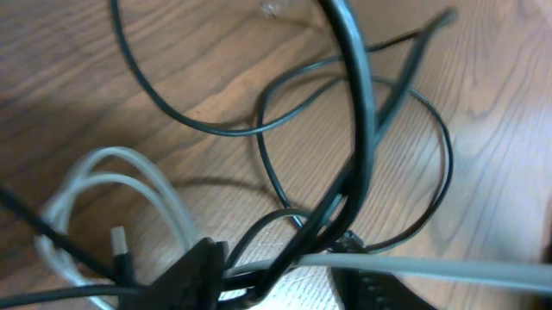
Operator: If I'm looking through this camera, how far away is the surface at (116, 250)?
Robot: 14.7 centimetres
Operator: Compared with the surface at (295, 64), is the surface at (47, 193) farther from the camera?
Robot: no
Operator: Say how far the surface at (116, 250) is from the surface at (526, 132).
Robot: 51.5 centimetres
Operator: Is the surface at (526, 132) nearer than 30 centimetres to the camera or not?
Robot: no
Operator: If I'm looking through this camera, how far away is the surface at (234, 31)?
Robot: 21.0 centimetres
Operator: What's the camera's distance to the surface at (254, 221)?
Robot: 18.4 centimetres
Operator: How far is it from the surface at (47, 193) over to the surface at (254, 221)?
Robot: 11.3 centimetres
